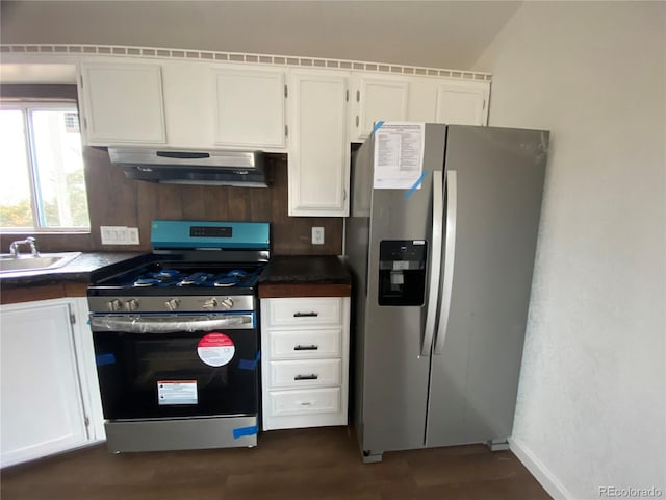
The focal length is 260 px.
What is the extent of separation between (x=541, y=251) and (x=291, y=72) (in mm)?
1709

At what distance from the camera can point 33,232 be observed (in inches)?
74.0

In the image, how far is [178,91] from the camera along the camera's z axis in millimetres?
1571

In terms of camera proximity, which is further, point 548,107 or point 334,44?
point 334,44

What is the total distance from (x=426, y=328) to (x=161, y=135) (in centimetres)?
184

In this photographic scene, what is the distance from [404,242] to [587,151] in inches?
33.1

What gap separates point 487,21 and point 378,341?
76.4 inches

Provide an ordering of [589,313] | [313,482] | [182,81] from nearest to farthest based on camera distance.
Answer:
1. [589,313]
2. [313,482]
3. [182,81]

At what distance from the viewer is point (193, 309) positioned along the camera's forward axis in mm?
1341

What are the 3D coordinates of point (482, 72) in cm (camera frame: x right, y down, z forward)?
(101, -120, 179)

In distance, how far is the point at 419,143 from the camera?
3.79 feet

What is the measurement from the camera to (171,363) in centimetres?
139

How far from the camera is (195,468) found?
139 cm

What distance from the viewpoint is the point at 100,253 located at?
1.87 m

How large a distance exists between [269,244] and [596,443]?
1959 mm

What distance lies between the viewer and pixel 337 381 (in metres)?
1.55

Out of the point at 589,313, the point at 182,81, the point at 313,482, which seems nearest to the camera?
the point at 589,313

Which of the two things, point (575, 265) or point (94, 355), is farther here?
point (94, 355)

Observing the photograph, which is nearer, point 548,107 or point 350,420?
point 548,107

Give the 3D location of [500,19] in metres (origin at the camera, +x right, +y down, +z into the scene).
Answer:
(0.97, -1.34, 1.54)

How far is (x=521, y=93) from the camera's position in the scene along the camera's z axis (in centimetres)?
147

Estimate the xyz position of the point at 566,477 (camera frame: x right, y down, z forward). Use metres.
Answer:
(1.08, 1.05, 1.22)

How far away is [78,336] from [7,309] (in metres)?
0.30
